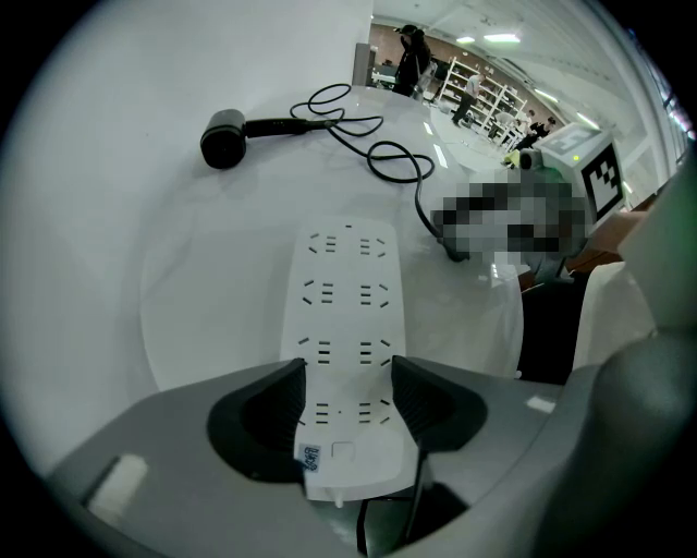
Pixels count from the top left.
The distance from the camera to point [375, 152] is 239 mm.
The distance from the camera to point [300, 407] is 77 mm.
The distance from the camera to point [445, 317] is 148 mm.
